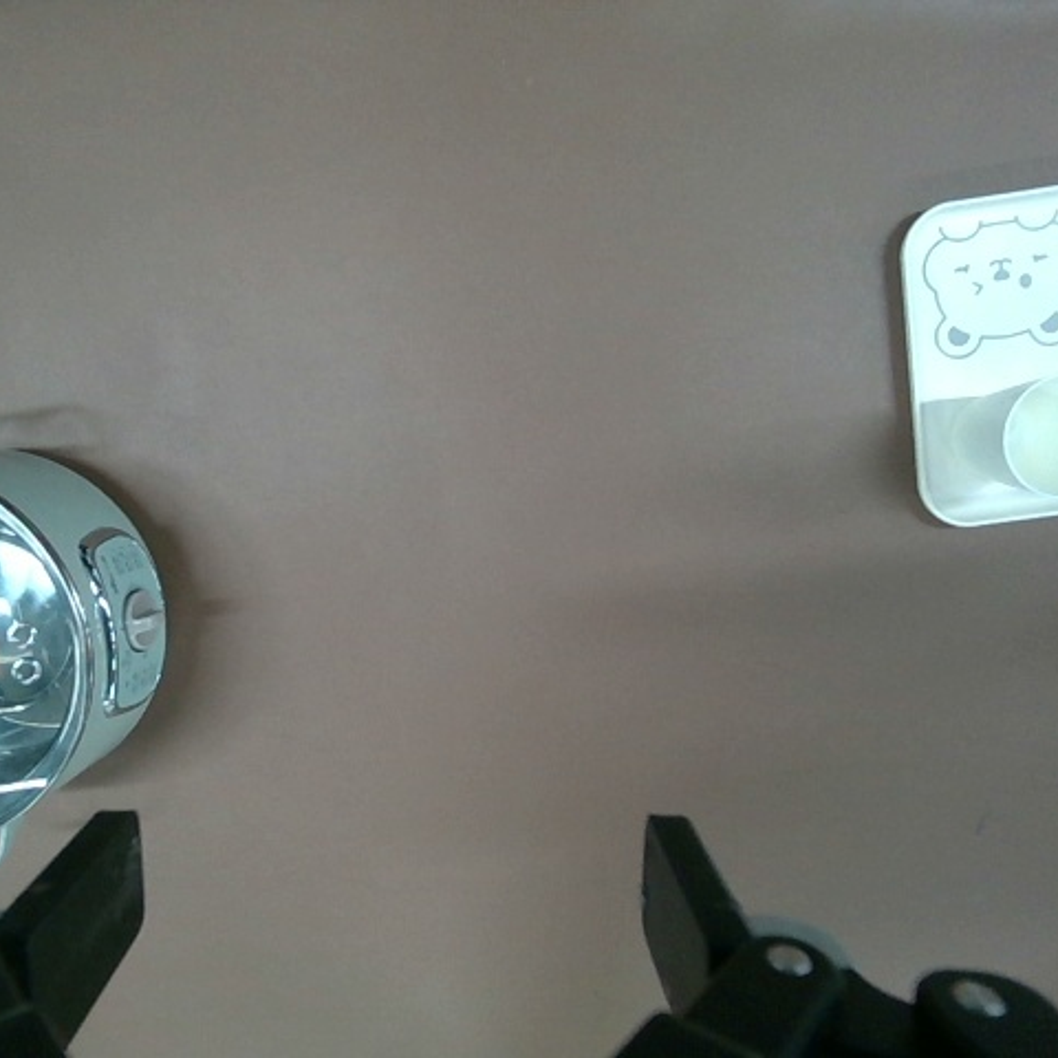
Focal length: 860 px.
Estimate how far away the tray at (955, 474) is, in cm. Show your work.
Physical size ≈ 22.2 cm
Edges: (1018, 193), (1045, 516)
Size in the image = sqrt((1045 - 1018)^2 + (516 - 193)^2) = 324 px
Distance = focal length * physical size / size in the image = 860 * 22.2 / 324 = 58.9 cm
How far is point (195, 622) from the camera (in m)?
0.647
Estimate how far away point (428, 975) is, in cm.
66.9
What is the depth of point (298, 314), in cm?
61.5
